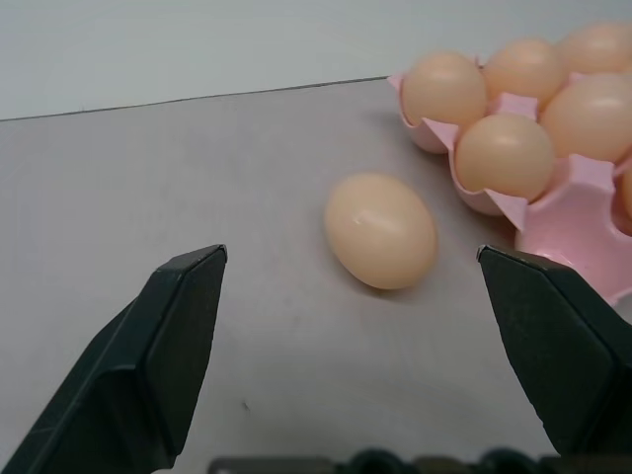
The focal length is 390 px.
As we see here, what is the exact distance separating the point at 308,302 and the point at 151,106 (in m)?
0.15

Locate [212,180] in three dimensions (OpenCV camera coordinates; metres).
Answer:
(-0.050, -0.029, 0.188)

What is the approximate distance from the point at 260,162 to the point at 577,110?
0.492ft

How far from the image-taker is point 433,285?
162mm

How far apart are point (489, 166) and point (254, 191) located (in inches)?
4.14

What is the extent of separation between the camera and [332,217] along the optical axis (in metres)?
0.16

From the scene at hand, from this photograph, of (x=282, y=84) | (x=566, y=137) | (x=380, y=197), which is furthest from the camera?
(x=282, y=84)

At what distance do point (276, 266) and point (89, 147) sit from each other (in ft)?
0.39

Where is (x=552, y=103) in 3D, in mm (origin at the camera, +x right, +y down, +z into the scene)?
(111, -64, 182)

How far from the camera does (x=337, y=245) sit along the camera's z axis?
0.16 m

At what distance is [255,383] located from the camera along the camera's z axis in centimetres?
13.2

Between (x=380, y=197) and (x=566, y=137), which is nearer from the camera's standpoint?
(x=380, y=197)

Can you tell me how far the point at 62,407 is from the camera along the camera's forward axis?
0.06 metres

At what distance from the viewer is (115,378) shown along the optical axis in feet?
0.19

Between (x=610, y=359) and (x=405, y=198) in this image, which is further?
(x=405, y=198)

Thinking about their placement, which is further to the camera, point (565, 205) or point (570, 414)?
point (565, 205)

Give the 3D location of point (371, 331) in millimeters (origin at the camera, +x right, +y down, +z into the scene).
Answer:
(21, 35, 148)

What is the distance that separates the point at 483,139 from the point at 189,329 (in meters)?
0.14

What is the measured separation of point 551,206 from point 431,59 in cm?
8.9

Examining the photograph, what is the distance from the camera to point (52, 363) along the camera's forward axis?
13.0 cm

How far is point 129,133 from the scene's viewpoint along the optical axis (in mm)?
203

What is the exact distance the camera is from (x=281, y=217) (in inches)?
6.98

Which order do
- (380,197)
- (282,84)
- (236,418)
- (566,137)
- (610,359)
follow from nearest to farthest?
1. (610,359)
2. (236,418)
3. (380,197)
4. (566,137)
5. (282,84)
